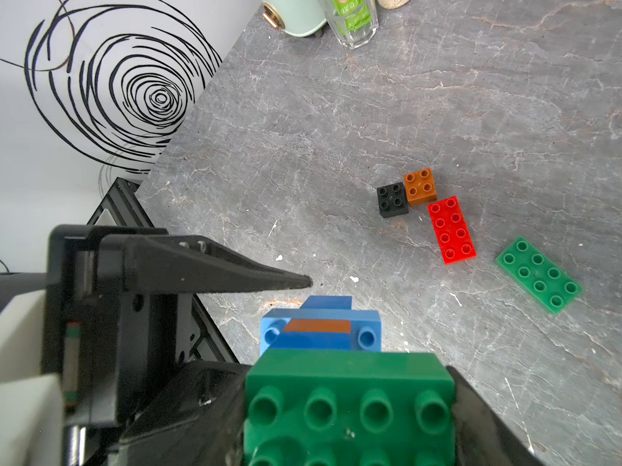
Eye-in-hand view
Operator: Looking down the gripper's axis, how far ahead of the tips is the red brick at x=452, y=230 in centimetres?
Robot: 18.6 cm along the approach axis.
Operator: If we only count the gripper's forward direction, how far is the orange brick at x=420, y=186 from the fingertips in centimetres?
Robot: 22.8 cm more.
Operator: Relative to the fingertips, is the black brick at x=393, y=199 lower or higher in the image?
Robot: In the image, the black brick at x=393, y=199 appears higher than the fingertips.
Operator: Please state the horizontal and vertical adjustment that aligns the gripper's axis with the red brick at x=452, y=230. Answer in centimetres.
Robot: The sideways and vertical offset from the gripper's axis to the red brick at x=452, y=230 is 10.8 cm to the right and 3.6 cm down.
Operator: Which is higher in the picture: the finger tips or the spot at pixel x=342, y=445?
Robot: In the picture, the finger tips appear higher than the spot at pixel x=342, y=445.
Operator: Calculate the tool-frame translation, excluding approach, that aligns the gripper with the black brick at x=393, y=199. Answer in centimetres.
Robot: It's 5.0 cm to the right and 2.0 cm down.
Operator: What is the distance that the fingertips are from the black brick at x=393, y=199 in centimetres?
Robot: Around 23.6 cm to the black brick at x=393, y=199.
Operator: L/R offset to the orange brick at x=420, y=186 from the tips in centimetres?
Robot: Close to 8.0 cm to the right.
